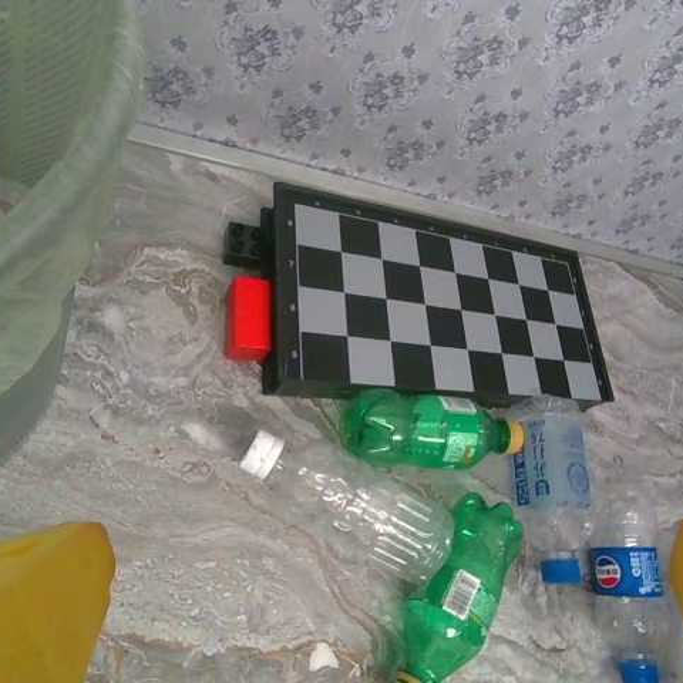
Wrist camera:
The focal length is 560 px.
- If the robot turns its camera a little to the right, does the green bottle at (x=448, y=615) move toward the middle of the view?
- Yes
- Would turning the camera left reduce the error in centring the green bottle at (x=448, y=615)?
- No
